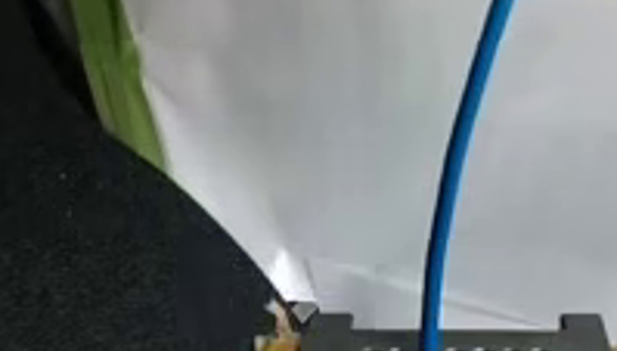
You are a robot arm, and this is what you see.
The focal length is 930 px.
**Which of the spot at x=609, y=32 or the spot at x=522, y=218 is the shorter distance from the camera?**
The spot at x=609, y=32 is closer to the camera.

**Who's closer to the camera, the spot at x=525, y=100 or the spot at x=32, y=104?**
Pretty sure it's the spot at x=525, y=100.

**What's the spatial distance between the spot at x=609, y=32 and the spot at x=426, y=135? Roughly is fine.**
Roughly 0.14 metres in a straight line.

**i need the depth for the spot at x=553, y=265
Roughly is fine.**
Approximately 0.55 metres.

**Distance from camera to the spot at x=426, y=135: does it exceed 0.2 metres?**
Yep.

